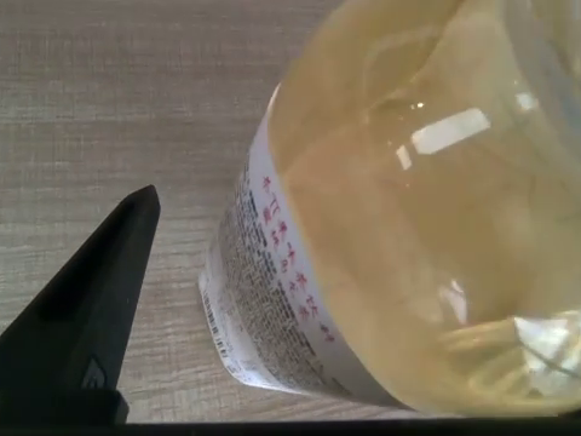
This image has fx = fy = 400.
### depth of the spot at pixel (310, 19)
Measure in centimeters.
Somewhere near 25.2 cm.

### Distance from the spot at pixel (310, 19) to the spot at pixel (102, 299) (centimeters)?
~23.0 cm

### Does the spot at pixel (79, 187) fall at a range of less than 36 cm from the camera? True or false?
True.

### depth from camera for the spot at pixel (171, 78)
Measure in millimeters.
The camera is 211 mm from the spot at pixel (171, 78).

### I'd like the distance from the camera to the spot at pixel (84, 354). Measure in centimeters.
Looks like 7.0 cm.

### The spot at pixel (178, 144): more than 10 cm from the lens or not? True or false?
True.

